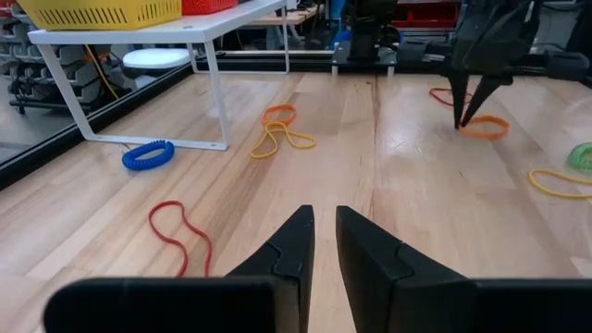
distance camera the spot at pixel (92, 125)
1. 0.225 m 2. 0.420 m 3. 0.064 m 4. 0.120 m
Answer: 2
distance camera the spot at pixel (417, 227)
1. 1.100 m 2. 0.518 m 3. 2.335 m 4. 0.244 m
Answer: 4
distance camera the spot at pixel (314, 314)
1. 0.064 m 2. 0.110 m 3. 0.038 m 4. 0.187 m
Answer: 4
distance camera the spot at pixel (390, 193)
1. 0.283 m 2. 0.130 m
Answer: 1
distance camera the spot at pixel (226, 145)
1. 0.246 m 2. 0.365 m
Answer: 2
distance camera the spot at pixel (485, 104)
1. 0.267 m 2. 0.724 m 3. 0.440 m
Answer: 3
